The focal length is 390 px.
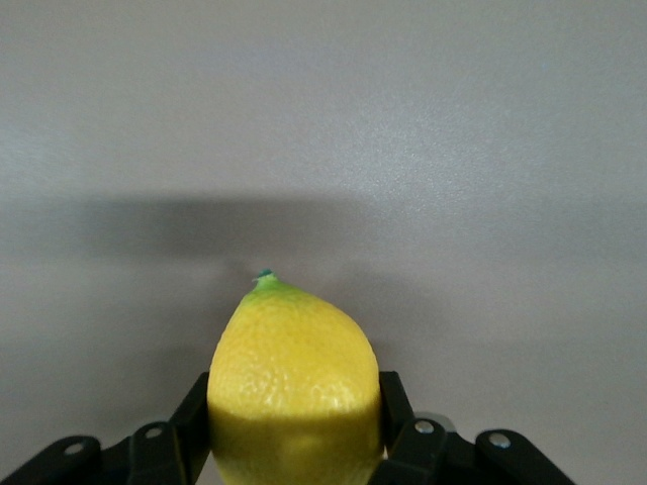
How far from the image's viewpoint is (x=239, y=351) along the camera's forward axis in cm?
12.1

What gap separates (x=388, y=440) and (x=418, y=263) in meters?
0.08

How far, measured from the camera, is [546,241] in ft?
0.58

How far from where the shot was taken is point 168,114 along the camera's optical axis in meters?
0.17

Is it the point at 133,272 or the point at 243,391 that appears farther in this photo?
the point at 133,272

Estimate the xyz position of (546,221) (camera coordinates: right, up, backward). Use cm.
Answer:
(9.9, 1.0, -17.4)

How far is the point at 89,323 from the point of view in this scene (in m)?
0.18

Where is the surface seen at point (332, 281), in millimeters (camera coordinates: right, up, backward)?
(3, -17, -176)

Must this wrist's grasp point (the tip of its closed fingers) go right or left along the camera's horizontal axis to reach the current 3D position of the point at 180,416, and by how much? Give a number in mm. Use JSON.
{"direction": "left", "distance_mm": 35}

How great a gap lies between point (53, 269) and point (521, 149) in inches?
8.44

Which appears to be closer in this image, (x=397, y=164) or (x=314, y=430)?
(x=314, y=430)

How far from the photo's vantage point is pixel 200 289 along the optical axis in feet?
0.58

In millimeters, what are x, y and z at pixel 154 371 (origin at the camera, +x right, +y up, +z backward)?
(-80, -59, -180)

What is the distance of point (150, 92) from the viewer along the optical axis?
0.17m

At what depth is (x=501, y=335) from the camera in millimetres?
181

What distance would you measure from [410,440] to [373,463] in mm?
21

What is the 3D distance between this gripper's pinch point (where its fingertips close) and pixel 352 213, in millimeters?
77

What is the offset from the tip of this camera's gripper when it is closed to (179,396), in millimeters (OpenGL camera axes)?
(-58, -12, -18)

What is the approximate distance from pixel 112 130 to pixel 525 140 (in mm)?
179

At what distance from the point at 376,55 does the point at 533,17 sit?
68 millimetres

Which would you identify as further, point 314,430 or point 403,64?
point 403,64

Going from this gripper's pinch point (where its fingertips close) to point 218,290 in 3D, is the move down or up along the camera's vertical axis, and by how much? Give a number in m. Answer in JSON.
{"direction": "up", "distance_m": 0.039}

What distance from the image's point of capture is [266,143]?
16.8cm

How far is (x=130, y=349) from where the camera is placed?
0.586 feet

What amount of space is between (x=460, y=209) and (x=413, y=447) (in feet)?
0.35
